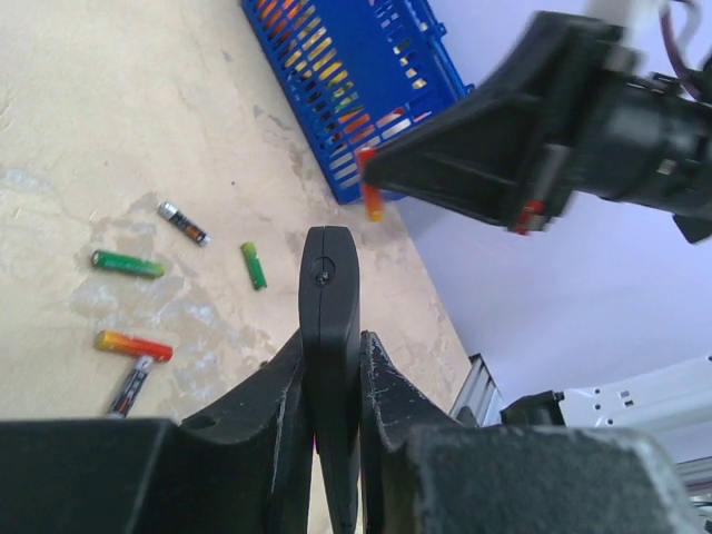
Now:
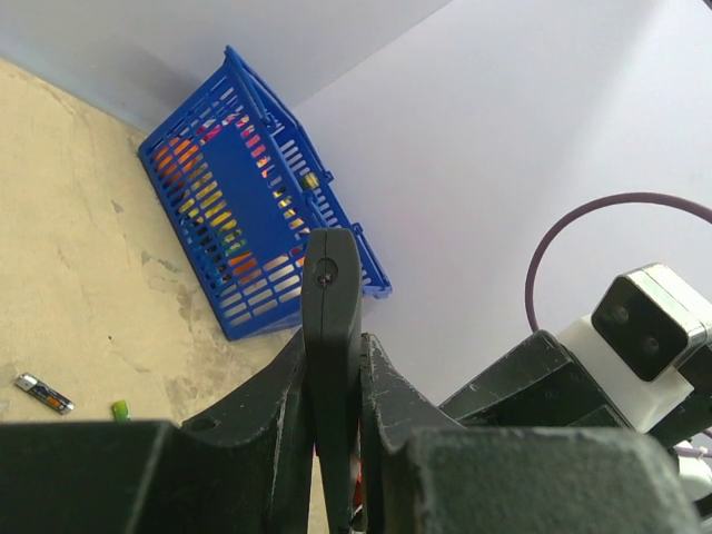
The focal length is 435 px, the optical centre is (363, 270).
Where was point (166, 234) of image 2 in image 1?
[274, 90]
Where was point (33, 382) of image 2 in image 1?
[174, 211]
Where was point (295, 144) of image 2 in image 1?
out of view
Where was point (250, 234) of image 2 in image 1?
[362, 86]
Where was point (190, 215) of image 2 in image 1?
[297, 69]
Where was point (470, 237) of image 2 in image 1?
hidden
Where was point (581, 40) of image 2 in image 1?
out of view
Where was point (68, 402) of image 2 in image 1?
[205, 234]
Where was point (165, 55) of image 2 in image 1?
out of view
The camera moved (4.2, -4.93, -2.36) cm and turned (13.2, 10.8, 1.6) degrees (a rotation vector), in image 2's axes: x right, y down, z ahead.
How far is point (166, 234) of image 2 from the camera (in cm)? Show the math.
In image 1: (274, 90)
Lens distortion: small
Without the rotation = (274, 90) rotated by (-13.2, -10.8, -1.6) degrees = (189, 196)
Disparity in y = 196 - 234 = -38 px
Pixels from centre = 196 - 270 = -74 px
Depth = (focal length * move down - pixels from centre * move ahead) / disparity = (435 * (-4.93) - (-74) * (-2.36)) / (-38) = (-2144.55 - 174.64) / (-38) = -2319.19 / (-38) = 61.0 cm
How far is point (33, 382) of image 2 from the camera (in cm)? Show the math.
In image 1: (174, 211)
Lens distortion: small
Without the rotation = (174, 211) rotated by (-13.2, -10.8, -1.6) degrees = (67, 318)
Disparity in y = 318 - 382 = -64 px
Pixels from centre = 318 - 270 = 48 px
Depth = (focal length * move down - pixels from centre * move ahead) / disparity = (435 * (-4.93) - 48 * (-2.36)) / (-64) = (-2144.55 - (-113.28)) / (-64) = -2031.27 / (-64) = 31.7 cm
